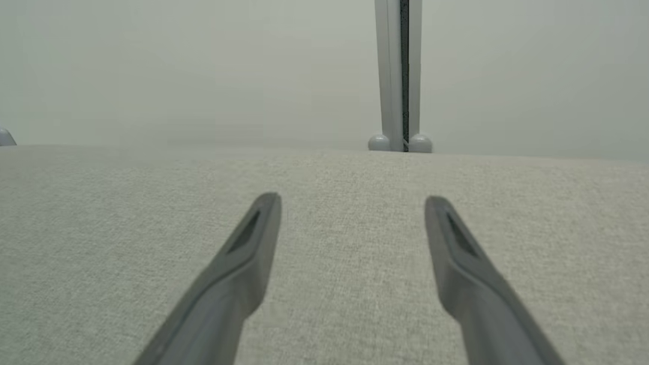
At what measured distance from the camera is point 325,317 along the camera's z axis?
18.0 centimetres

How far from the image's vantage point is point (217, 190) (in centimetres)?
30.6

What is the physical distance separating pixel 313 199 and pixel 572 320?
177mm

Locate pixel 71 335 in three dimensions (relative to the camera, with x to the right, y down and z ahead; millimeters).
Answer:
(-129, 78, 194)

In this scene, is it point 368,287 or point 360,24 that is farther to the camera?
point 360,24

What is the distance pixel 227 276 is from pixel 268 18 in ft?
1.922

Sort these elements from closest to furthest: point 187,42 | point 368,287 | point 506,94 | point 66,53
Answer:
point 368,287, point 506,94, point 187,42, point 66,53

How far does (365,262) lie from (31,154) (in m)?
0.449

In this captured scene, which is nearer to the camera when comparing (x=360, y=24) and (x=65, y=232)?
(x=65, y=232)

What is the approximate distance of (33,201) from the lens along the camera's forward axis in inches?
13.08

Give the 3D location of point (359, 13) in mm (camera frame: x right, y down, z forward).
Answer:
(51, -250, 539)

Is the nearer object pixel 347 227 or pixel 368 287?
pixel 368 287

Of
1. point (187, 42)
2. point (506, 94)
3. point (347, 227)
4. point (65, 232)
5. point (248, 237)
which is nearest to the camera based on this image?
point (248, 237)

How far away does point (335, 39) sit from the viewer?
57.2cm

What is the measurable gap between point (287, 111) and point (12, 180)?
398mm

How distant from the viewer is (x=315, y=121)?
66.2cm

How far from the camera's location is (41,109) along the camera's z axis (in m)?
0.878

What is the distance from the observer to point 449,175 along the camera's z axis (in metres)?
0.288

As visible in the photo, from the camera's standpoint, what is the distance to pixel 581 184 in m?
0.253

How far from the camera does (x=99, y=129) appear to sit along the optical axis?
2.803 feet

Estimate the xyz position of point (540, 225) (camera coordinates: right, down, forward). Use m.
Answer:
(0.135, 0.027, 0.218)

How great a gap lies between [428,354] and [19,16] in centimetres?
96.2

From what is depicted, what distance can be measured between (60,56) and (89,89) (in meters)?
0.079
